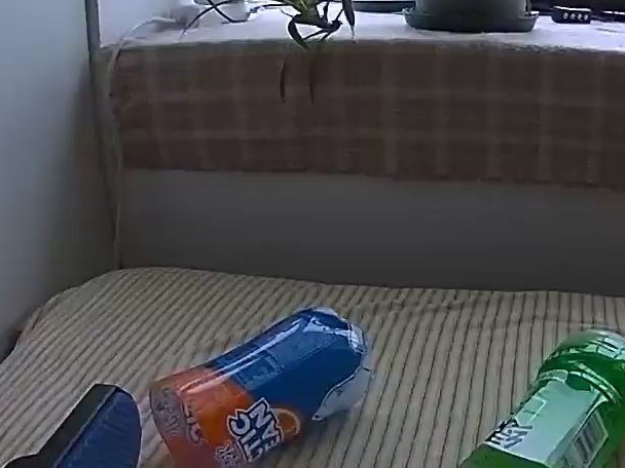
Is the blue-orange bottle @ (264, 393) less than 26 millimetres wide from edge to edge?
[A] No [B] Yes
[A] No

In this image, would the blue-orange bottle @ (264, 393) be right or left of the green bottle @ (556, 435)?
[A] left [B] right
[A] left

